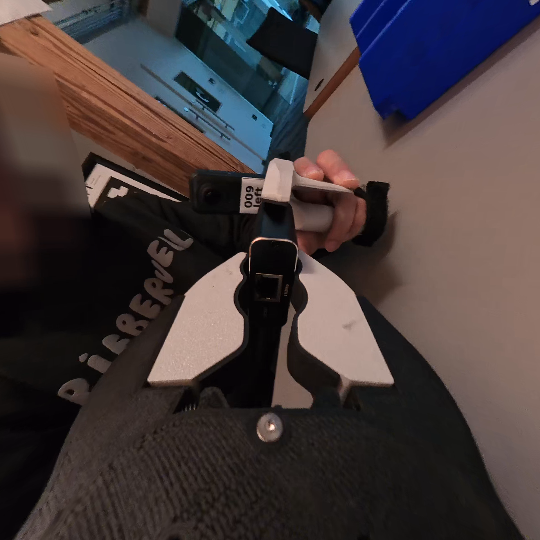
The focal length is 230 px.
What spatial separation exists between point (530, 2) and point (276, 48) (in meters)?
1.081

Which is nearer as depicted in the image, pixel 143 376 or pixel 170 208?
pixel 143 376

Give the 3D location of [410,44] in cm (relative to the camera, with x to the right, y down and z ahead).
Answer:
(14.0, -22.6, 22.7)

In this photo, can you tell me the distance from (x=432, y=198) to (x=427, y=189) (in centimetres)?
1.5

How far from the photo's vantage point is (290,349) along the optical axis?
79 millimetres

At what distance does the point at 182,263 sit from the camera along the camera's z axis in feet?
1.280

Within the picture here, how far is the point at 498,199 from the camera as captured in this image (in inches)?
6.71

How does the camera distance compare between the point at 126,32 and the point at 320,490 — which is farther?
the point at 126,32

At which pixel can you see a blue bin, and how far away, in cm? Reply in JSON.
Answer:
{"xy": [438, 52], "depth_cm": 23.2}

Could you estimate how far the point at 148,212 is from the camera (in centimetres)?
42.1

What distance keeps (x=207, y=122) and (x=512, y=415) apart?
472.1 centimetres

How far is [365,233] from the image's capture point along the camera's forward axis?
233 millimetres

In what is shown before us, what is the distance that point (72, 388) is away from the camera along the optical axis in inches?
10.45

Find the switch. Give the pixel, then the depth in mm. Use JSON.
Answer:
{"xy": [273, 292], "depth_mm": 113}

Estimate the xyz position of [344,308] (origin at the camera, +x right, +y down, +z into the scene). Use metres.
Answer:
(0.029, 0.015, 0.087)

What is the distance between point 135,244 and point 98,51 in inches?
176.84

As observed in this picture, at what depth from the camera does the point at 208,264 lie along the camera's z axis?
1.346 feet

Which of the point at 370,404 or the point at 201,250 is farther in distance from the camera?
the point at 201,250

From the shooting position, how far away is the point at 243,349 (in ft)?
0.235
